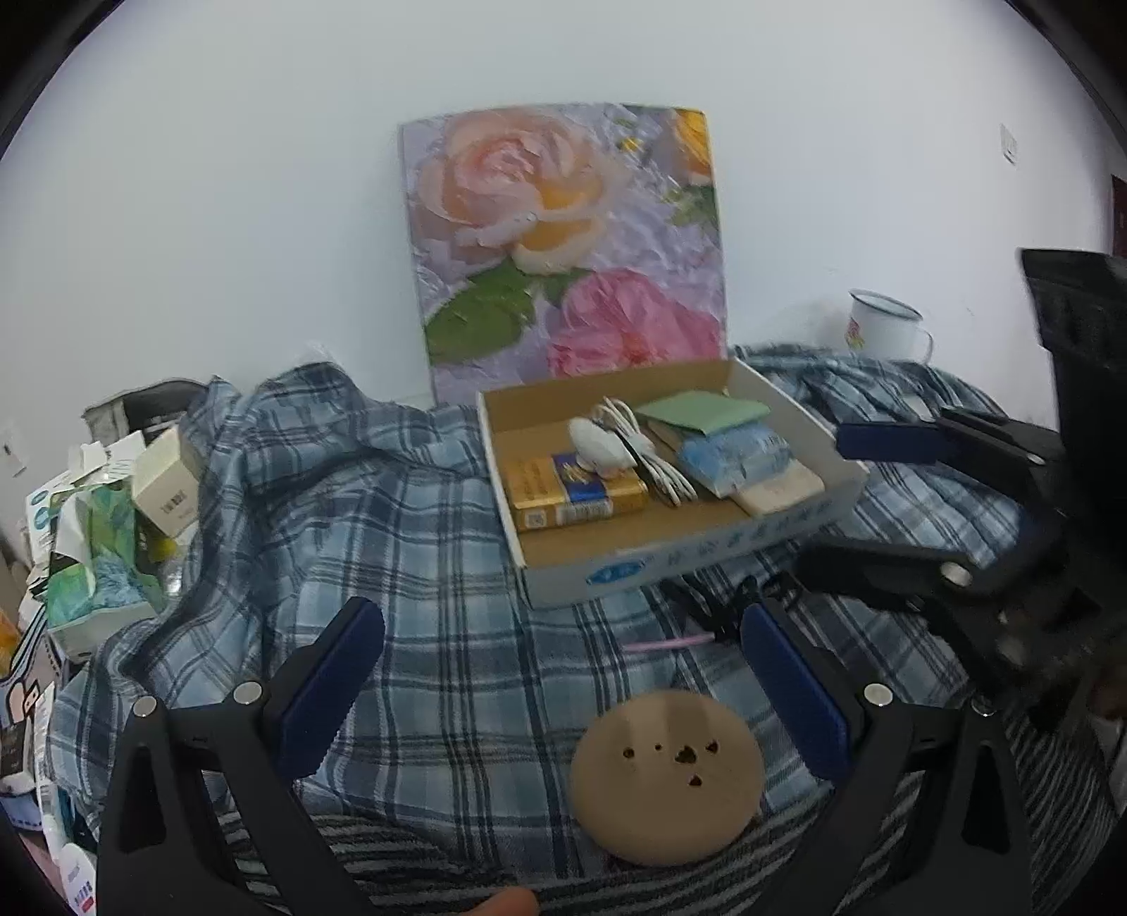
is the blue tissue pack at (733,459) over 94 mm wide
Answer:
No
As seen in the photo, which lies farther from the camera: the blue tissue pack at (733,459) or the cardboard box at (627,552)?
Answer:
Given the blue tissue pack at (733,459) and the cardboard box at (627,552), the farther one from the lens is the blue tissue pack.
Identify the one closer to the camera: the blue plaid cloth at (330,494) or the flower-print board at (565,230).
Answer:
In this photo, of the blue plaid cloth at (330,494) and the flower-print board at (565,230), the one closer to the camera is the blue plaid cloth.
